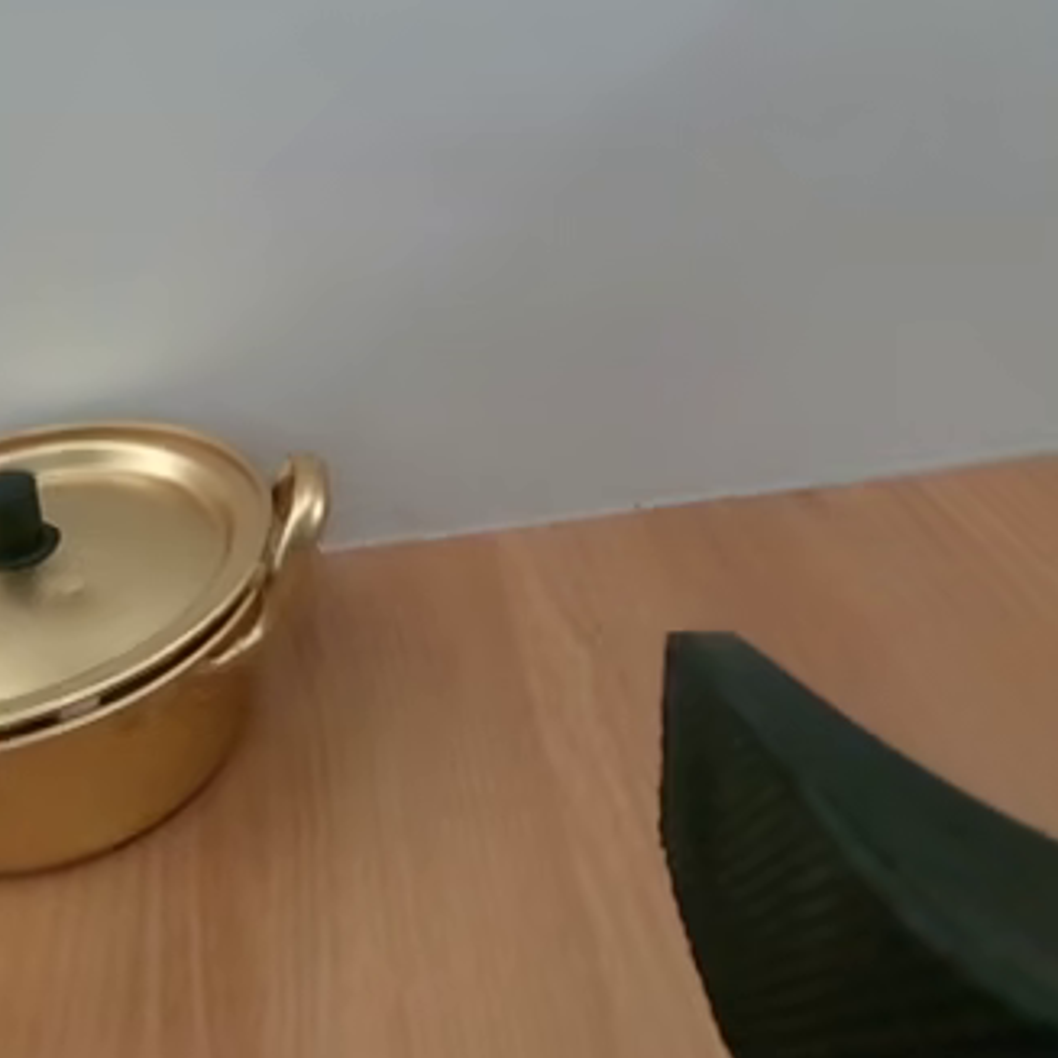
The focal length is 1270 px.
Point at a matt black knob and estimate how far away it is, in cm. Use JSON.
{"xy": [4, 503], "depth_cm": 38.3}
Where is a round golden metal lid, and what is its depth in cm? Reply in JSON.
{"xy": [59, 606], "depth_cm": 37.2}
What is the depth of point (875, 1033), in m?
0.072
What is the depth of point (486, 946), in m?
0.345
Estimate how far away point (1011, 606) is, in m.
0.455
